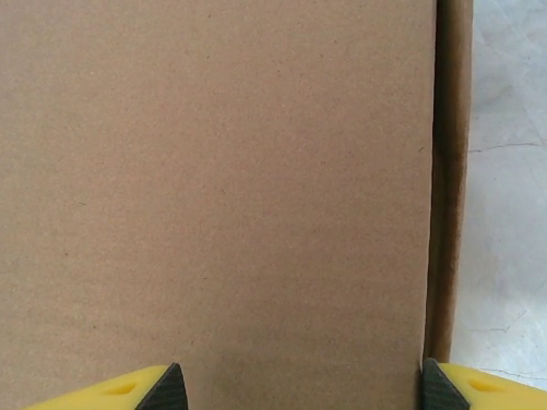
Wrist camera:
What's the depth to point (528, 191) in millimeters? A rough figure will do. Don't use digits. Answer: one hundred sixty millimetres
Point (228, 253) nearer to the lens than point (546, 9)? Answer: yes
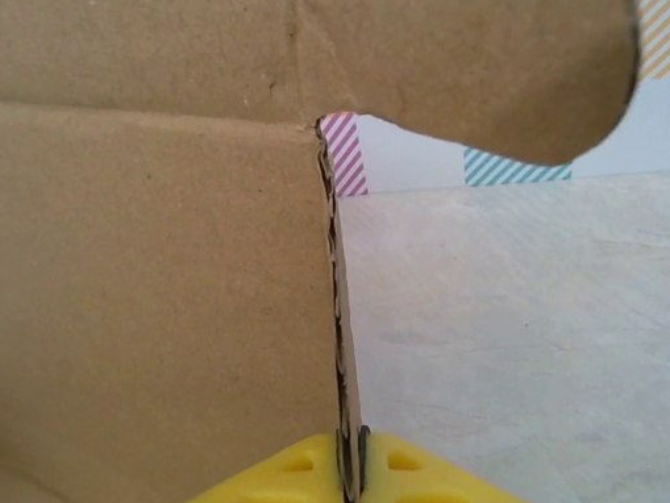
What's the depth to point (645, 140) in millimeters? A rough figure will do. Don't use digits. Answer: four hundred five millimetres
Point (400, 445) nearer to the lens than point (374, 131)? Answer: yes
